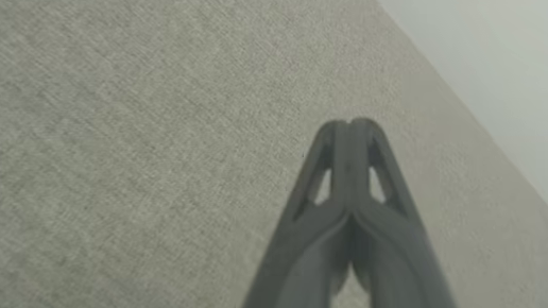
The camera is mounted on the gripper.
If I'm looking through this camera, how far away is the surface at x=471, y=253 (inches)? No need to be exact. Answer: 13
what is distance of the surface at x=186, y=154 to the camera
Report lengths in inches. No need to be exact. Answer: 8
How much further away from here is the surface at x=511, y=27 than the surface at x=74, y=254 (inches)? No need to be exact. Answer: 17
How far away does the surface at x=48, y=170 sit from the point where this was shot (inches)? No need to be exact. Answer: 7
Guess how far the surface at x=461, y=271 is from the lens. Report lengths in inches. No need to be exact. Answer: 12
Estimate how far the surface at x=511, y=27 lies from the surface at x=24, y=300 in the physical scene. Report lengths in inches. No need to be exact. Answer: 24
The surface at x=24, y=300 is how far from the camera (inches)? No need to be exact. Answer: 6
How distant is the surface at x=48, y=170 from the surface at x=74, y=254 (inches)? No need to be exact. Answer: 1
